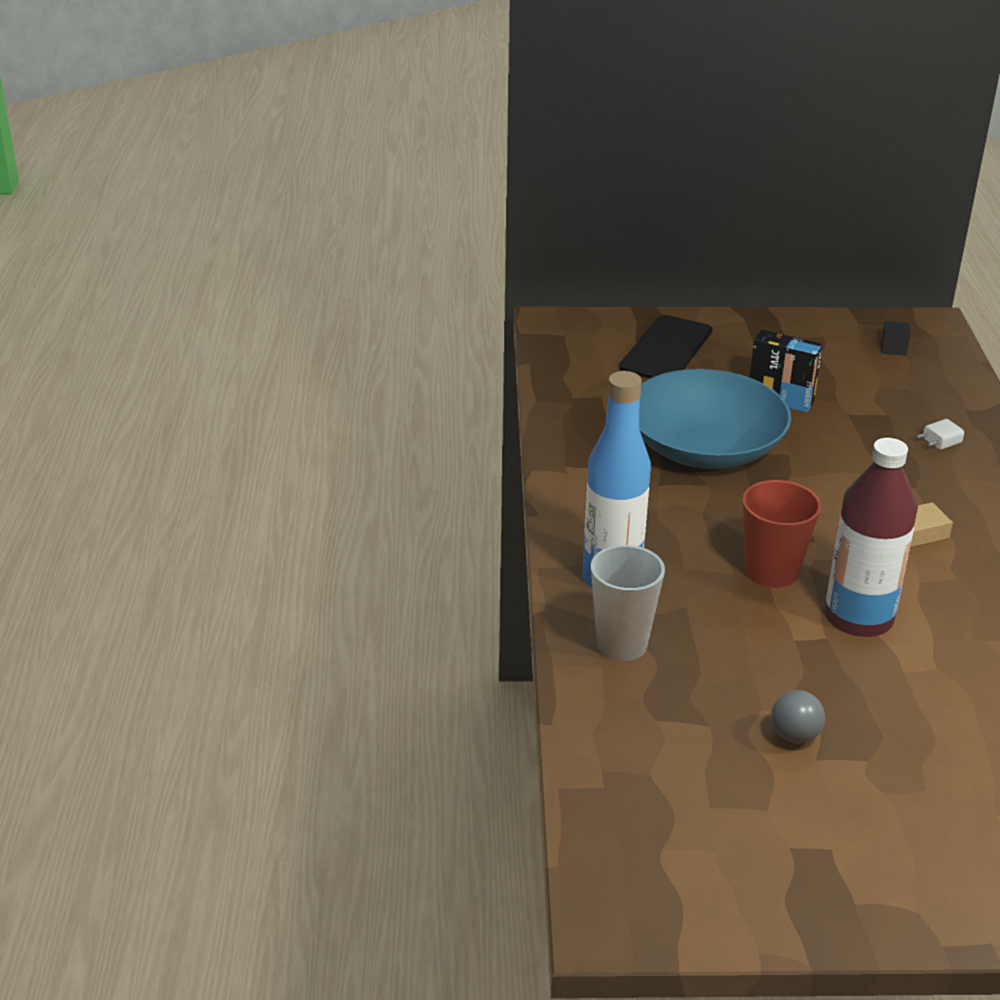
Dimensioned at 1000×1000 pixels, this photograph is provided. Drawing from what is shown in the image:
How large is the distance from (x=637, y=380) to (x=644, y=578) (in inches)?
7.37

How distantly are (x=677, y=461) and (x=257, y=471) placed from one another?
56.60 inches

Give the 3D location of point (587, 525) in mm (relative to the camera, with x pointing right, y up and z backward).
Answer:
(86, -25, -1523)

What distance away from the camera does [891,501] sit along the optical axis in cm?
141.7

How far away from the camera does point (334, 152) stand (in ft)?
13.965

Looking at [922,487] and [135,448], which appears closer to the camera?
[922,487]

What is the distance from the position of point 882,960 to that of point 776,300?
111.7 cm

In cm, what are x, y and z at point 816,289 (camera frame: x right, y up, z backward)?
(42.9, 28.5, -210.0)

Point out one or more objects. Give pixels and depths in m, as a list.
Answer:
- block [895,338]: 1.934 m

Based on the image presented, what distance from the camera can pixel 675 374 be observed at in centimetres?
181.1

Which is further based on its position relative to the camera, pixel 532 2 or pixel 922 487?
pixel 532 2

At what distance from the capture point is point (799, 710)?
53.11 inches

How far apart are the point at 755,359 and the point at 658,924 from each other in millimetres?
810

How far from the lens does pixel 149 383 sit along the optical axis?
324.2 centimetres

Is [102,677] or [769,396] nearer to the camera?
[769,396]

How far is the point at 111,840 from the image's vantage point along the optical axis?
7.254 ft

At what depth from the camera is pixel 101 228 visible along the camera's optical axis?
3847mm

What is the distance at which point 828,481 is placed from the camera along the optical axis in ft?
5.626
